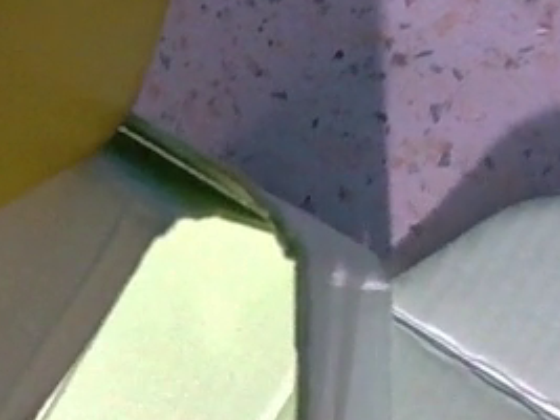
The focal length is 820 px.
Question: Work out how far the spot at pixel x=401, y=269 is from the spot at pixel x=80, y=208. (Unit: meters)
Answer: 0.064 meters

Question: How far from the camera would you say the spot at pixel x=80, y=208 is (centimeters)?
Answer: 16.4 centimeters

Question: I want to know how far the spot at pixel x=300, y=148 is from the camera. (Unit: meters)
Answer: 0.161 meters

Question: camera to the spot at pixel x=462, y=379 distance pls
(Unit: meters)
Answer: 0.148 meters

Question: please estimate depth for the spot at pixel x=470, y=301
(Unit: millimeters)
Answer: 149 millimeters

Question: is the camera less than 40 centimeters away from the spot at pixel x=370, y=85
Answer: yep

